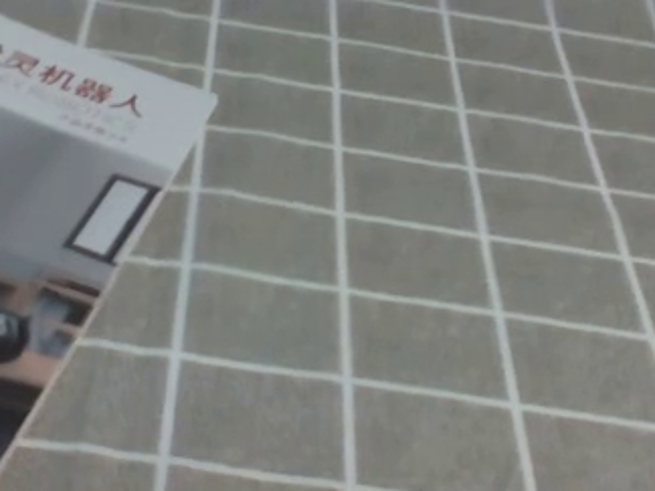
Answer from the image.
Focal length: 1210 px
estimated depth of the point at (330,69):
479 millimetres
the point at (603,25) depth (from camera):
559 millimetres
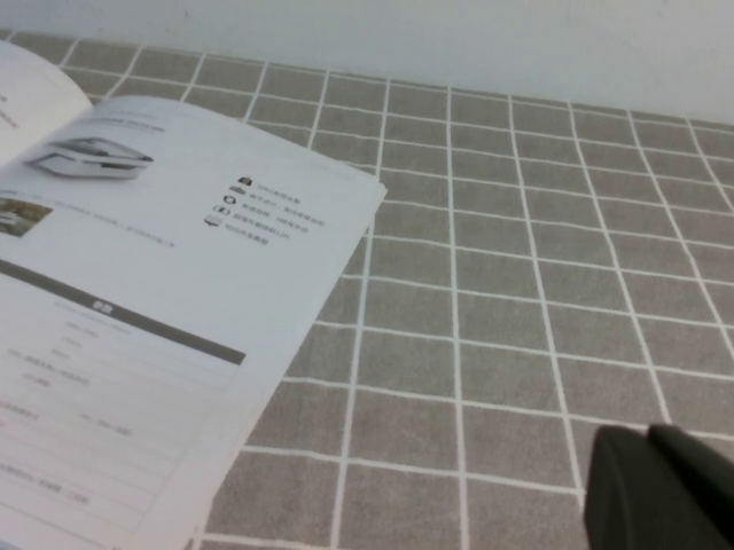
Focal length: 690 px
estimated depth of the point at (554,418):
310 millimetres
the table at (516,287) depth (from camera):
381 millimetres
